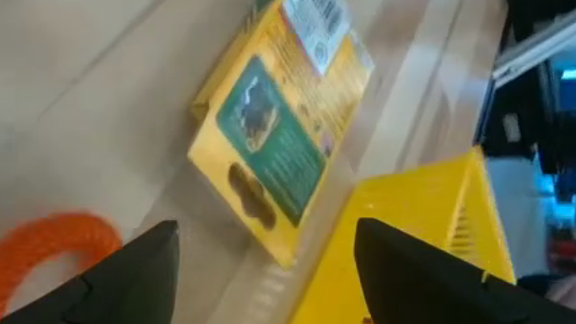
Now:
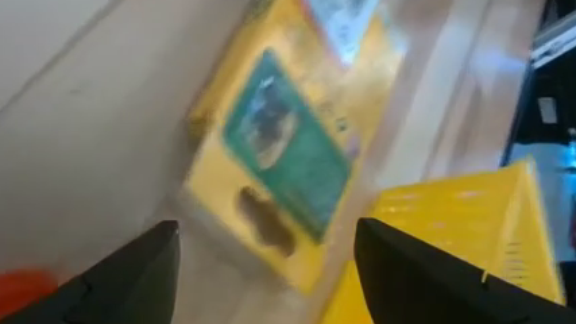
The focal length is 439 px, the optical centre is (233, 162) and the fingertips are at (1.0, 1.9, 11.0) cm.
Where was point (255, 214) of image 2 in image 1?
[241, 188]
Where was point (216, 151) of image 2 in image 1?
[212, 133]
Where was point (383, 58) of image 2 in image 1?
[354, 71]
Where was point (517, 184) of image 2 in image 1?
[466, 169]
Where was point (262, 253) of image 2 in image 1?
[247, 222]
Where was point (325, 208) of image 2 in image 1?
[303, 191]
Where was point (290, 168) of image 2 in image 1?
[273, 154]
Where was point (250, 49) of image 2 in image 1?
[241, 55]
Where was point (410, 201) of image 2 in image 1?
[380, 190]
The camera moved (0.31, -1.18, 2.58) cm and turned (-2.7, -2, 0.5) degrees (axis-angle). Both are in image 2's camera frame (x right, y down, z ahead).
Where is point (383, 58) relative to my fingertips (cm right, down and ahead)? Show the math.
Match in image 1: (354, 71)
Lens distortion: small
Corrected for the turn = (354, 71) rotated by (2.7, 2, -0.5) degrees = (371, 47)
Parallax in x = 371 - 383 = -12 px
Pixels from centre = 371 - 233 = 138 px
Depth = (focal length · move right - pixels from centre · move ahead) / parallax = (439 · 0.31 - 138 · 2.58) / (-12) = (136.09 - 356.04) / (-12) = -219.95 / (-12) = 18.3 cm
Right of the camera = (x - centre x) · depth / focal length = (383 - 233) · 18.3 / 439 = 6.3 cm
Down from the camera = (y - centre y) · depth / focal length = (58 - 162) · 18.3 / 439 = -4.3 cm
Offset = (right, down, depth) - fingertips = (6.3, -4.3, 18.3) - (1.0, 1.9, 11.0) = (5.3, -6.2, 7.3) cm
Is that point where the fingertips would close? no
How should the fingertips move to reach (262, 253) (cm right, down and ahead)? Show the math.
Match in image 1: (247, 222)
Lens distortion: small
Corrected for the turn = (247, 222) rotated by (2.7, 2, -0.5) degrees = (263, 201)
Parallax in y = 201 - 253 = -52 px
Pixels from centre = 201 - 162 = 39 px
Depth = (focal length · move down - pixels from centre · move ahead) / parallax = (439 · (-1.18) - 39 · 2.58) / (-52) = (-518.02 - 100.62) / (-52) = -618.64 / (-52) = 11.9 cm
Right of the camera = (x - centre x) · depth / focal length = (262 - 233) · 11.9 / 439 = 0.8 cm
Down from the camera = (y - centre y) · depth / focal length = (253 - 162) · 11.9 / 439 = 2.5 cm
Offset = (right, down, depth) - fingertips = (0.8, 2.5, 11.9) - (1.0, 1.9, 11.0) = (-0.2, 0.6, 0.9) cm
Is that point where the fingertips would close? maybe
